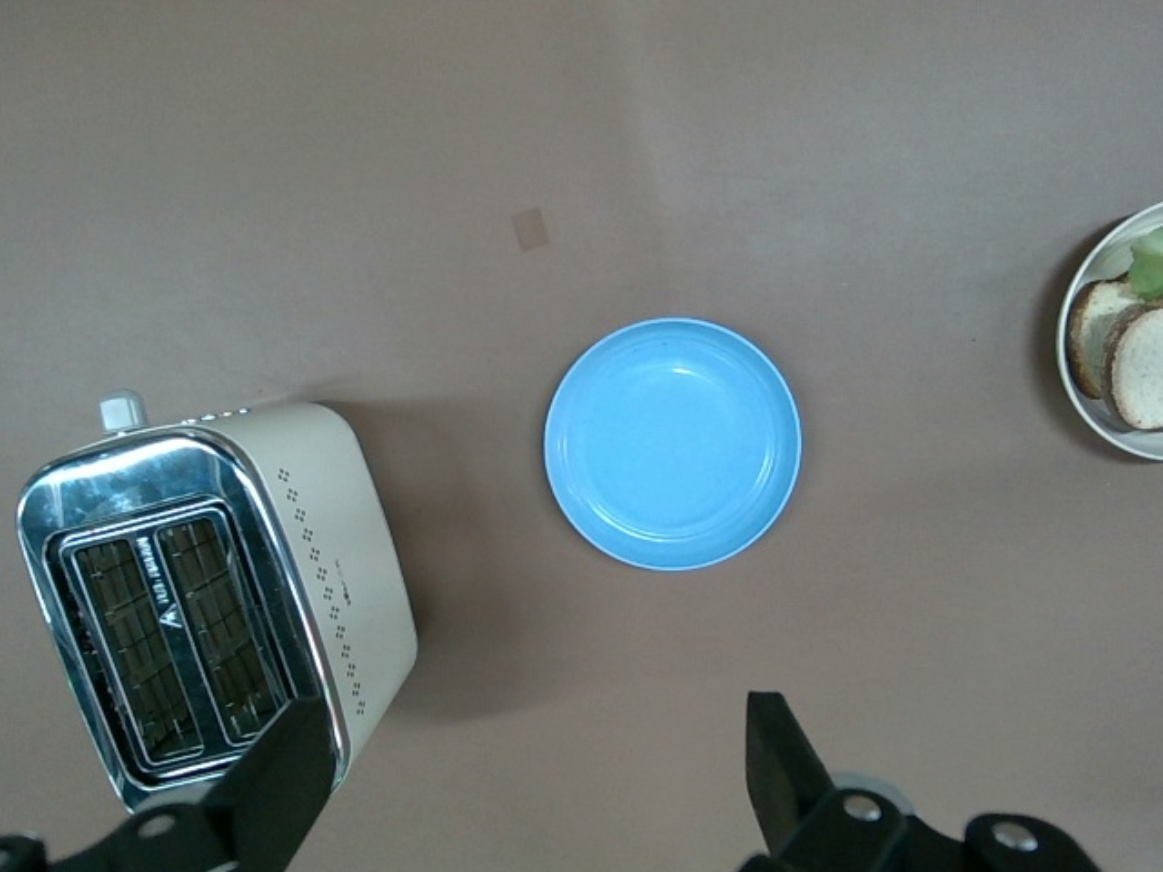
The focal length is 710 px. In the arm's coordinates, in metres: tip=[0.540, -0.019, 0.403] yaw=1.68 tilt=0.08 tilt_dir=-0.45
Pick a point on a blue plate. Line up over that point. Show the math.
Blue plate: pixel (673, 427)
Going straight down, the gripper lands at: (596, 443)
Error right in the image ≈ 0.061 m
Error up in the image ≈ 0.011 m
Image right, in the arm's axes = (cos(yaw), sin(yaw)) = (cos(1.68), sin(1.68)) = (-0.109, 0.994)
Image up, in the arm's axes = (-sin(yaw), cos(yaw)) = (-0.994, -0.109)
Move = error right · image right + error up · image up = 0.061 · (-0.109, 0.994) + 0.011 · (-0.994, -0.109) = (-0.018, 0.059) m
Target = tip + move = (0.540, -0.019) + (-0.018, 0.059) = (0.522, 0.040) m
Length of the move = √((-0.018)² + 0.059²) = 0.062 m
Lined up already (within 0.02 m)? 0.062 ≥ 0.02, so no
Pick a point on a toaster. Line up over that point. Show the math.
Toaster: pixel (211, 562)
Going straight down, the gripper lands at: (596, 443)
Error right in the image ≈ -0.228 m
Error up in the image ≈ -0.046 m
Image right, in the arm's axes = (cos(yaw), sin(yaw)) = (cos(1.68), sin(1.68)) = (-0.109, 0.994)
Image up, in the arm's axes = (-sin(yaw), cos(yaw)) = (-0.994, -0.109)
Move = error right · image right + error up · image up = -0.228 · (-0.109, 0.994) + (-0.046) · (-0.994, -0.109) = (0.071, -0.222) m
Target = tip + move = (0.540, -0.019) + (0.071, -0.222) = (0.611, -0.241) m
Length of the move = √(0.071² + (-0.222)²) = 0.233 m
Lined up already (within 0.02 m)? 0.233 ≥ 0.02, so no
